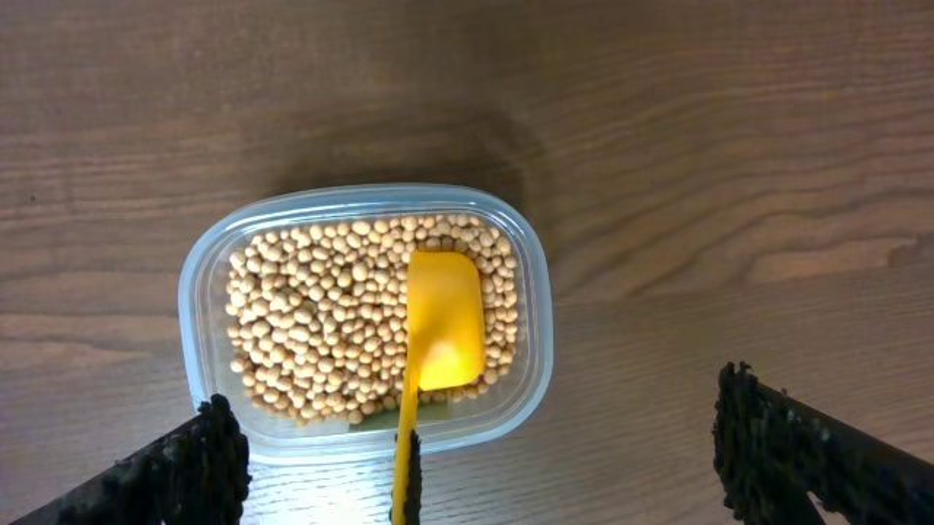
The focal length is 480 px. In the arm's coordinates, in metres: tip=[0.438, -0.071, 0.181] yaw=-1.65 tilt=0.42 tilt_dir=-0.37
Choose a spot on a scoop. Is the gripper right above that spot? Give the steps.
Scoop: pixel (445, 299)
Going straight down, the gripper lands at: (431, 334)
Offset right in the image ≈ 0.007 m
Offset up in the image ≈ 0.015 m
Image right, in the arm's axes = (cos(yaw), sin(yaw)) = (cos(-1.65), sin(-1.65)) = (-0.079, -0.997)
Image up, in the arm's axes = (-sin(yaw), cos(yaw)) = (0.997, -0.079)
Move = offset right × image right + offset up × image up = 0.007 × (-0.079, -0.997) + 0.015 × (0.997, -0.079) = (0.014, -0.008) m
New position = tip + move = (0.438, -0.071) + (0.014, -0.008) = (0.452, -0.079) m
Distance to move = √(0.014² + (-0.008)²) = 0.016 m
Lined up (within 0.02 m)? 0.016 < 0.02, so yes
